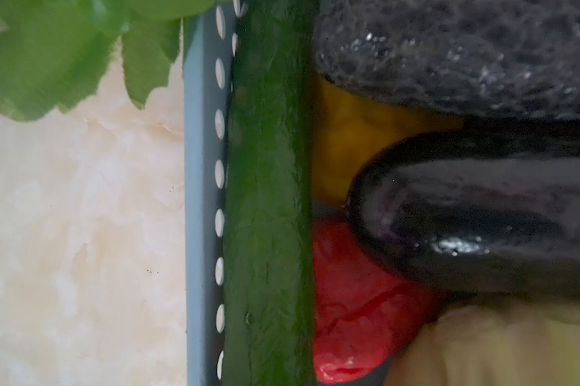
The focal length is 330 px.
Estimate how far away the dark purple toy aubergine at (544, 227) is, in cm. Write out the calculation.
True size ≈ 4.2 cm
Opposite edges: (542, 293), (548, 124)
Size in pixels = √((548 - 542)² + (293 - 124)²) = 169 px
Distance from the camera = focal length × true size / size in pixels = 330 × 4.2 / 169 = 8.2 cm
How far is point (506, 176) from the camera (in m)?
0.08
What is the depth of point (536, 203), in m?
0.08
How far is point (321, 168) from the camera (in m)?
0.12
